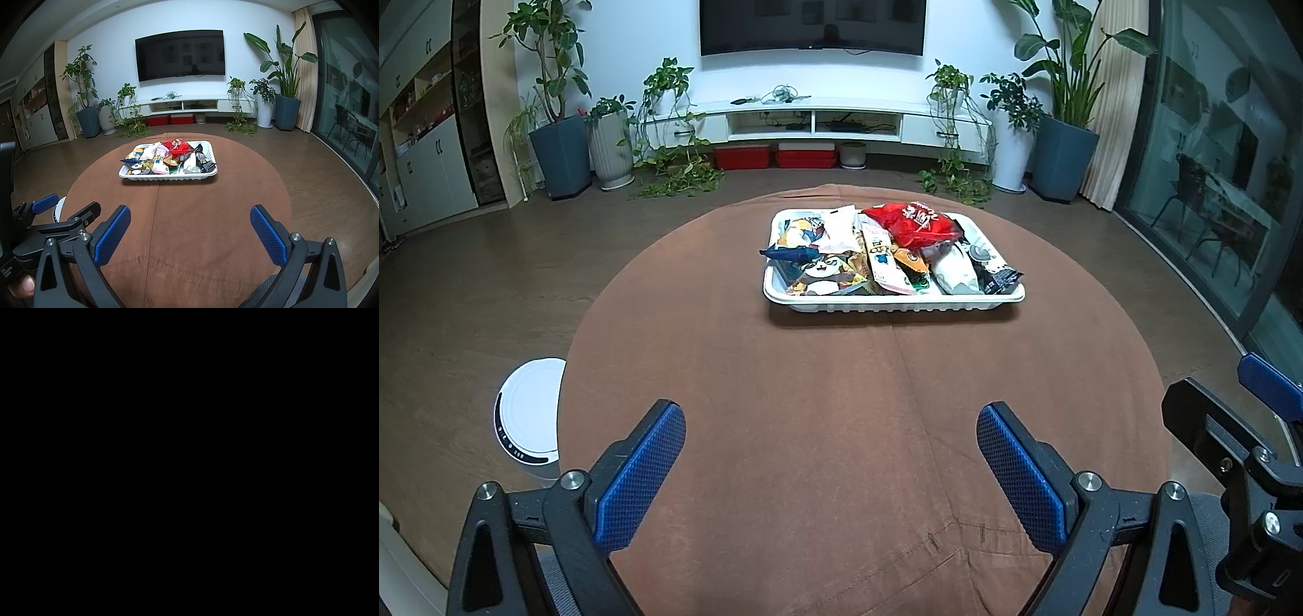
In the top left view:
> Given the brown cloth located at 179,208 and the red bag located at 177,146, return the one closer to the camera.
the brown cloth
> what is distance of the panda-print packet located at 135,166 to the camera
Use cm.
40.7 centimetres
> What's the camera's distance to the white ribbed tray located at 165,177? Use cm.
38.0 centimetres
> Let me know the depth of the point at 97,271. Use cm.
4.0 centimetres
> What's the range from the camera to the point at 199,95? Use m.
2.112 metres
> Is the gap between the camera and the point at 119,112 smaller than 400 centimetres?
yes
